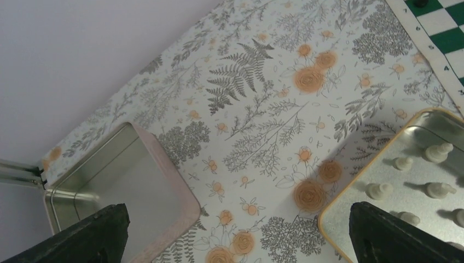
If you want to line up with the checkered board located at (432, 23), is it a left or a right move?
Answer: right
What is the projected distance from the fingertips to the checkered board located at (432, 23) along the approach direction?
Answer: about 0.301 meters
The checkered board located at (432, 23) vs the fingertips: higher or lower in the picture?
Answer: higher
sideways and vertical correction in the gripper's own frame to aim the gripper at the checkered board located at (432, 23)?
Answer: 0.279 meters to the right; 0.069 meters up
